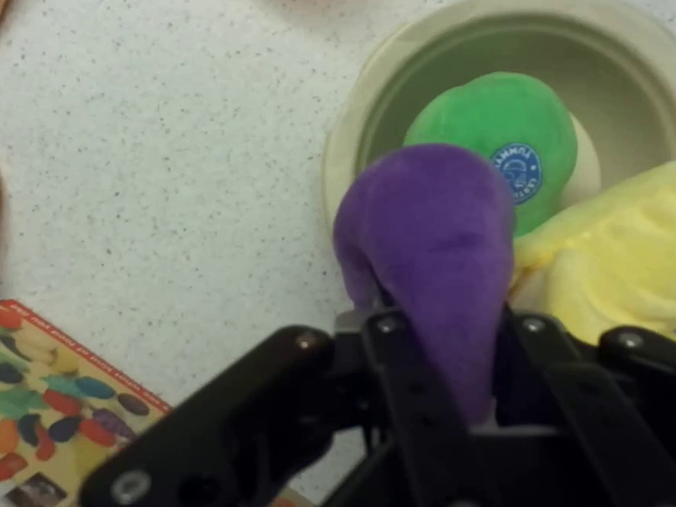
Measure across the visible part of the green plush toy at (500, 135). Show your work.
Actual size ≈ 5.4 cm
Edge pixels: (446, 91), (564, 187)
Apparent size = √((564 − 446)² + (187 − 91)²) = 152 px
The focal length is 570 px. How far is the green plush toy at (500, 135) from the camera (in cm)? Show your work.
Depth = focal length × actual size / apparent size = 570 × 5.4 / 152 = 20.2 cm
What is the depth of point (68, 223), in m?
0.279
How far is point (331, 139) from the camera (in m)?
0.229
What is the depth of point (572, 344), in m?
0.122
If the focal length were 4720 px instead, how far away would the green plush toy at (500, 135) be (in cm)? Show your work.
Depth = focal length × actual size / apparent size = 4720 × 5.4 / 152 = 167.7 cm
